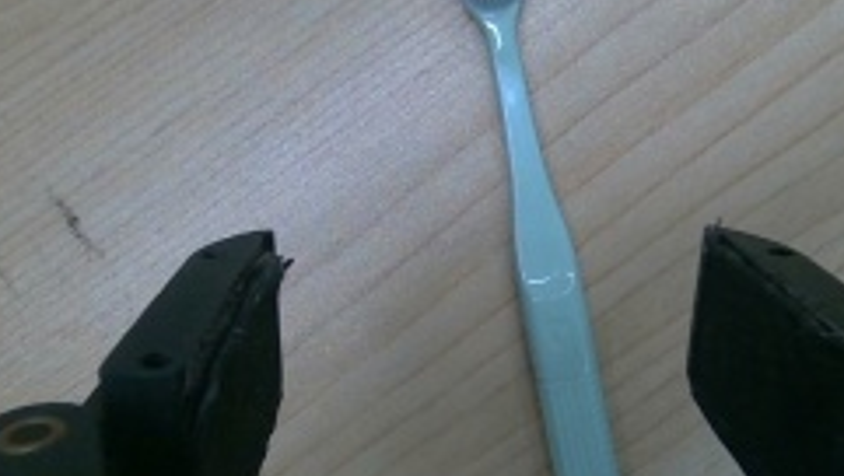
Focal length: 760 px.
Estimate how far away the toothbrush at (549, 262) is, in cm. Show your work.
Real span: about 1.3 cm
Endpoints: (515, 269), (577, 257)
Span in the image = sqrt((577 - 515)^2 + (269 - 257)^2) = 63 px
Distance from the camera = focal length * real span / span in the image = 760 * 1.3 / 63 = 15.7 cm
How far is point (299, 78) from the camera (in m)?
0.162
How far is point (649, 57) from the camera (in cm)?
15.4
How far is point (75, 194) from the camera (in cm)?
16.9
